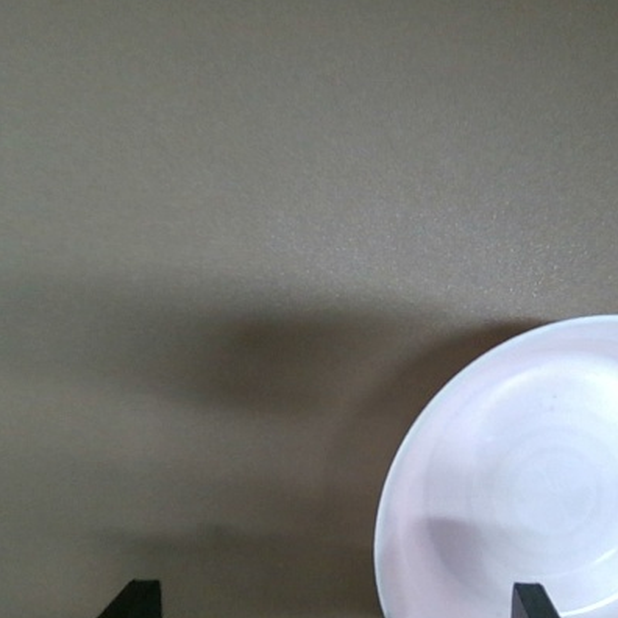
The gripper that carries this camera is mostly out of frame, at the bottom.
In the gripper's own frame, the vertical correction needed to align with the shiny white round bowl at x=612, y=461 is 0.030 m up.
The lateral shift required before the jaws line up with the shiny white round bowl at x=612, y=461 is 0.085 m to the right.
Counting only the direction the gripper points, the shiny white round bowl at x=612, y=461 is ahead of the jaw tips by 0.030 m.
